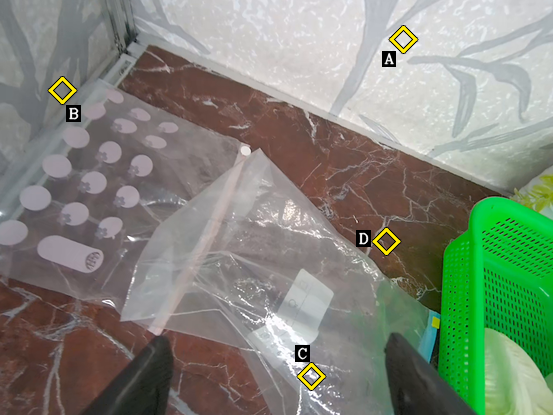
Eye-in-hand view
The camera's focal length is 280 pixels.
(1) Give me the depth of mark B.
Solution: 0.415 m.
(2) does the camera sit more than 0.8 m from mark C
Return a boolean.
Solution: False
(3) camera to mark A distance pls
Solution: 0.383 m.
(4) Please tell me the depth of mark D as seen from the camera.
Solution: 0.427 m.
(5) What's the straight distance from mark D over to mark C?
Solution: 0.204 m.
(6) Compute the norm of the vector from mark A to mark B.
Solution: 0.501 m.
